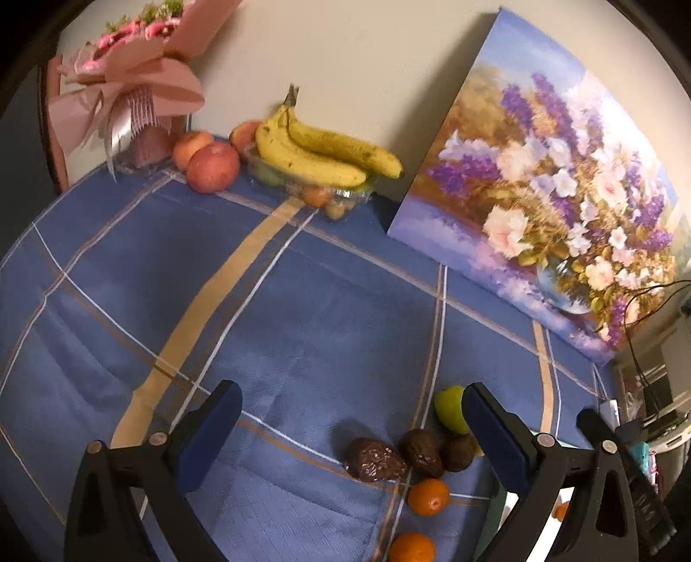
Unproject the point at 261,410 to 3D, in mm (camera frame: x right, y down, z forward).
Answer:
(-69, 85, 188)

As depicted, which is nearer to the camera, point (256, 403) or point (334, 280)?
point (256, 403)

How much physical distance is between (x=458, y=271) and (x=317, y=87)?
35.0cm

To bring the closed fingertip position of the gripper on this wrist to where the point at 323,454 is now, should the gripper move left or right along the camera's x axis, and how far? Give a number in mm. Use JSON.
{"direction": "left", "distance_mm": 20}

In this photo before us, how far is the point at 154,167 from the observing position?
0.956 feet

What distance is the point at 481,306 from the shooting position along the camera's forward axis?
0.337 m

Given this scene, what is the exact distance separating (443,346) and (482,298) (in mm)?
127

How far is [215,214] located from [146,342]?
177mm

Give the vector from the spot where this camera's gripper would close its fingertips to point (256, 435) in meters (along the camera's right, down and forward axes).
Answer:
(-0.071, 0.067, 0.046)

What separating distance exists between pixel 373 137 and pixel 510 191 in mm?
210

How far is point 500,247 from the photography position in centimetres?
32.2

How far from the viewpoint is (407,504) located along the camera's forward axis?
176 mm

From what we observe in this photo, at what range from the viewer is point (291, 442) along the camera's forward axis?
0.183 m

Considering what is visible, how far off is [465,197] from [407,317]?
17.4cm

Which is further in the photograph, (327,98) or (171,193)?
(327,98)

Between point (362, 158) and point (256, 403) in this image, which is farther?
point (362, 158)

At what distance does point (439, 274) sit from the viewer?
1.130ft

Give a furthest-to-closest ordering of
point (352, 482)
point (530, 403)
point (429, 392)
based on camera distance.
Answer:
point (530, 403), point (429, 392), point (352, 482)

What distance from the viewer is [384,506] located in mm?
171

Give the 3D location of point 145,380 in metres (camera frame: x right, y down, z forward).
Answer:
(-0.167, 0.064, 0.164)

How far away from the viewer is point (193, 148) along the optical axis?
271 millimetres

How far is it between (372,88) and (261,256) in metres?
0.282

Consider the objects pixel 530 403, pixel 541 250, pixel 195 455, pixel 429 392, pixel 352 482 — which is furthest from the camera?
pixel 541 250

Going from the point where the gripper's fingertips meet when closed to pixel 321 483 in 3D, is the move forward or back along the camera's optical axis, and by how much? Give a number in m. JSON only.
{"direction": "forward", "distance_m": 0.040}

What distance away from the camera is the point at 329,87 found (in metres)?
0.293

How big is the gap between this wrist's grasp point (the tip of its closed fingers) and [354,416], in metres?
0.100

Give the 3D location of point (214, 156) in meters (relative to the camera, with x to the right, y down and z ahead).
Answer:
(-0.172, -0.188, 0.270)
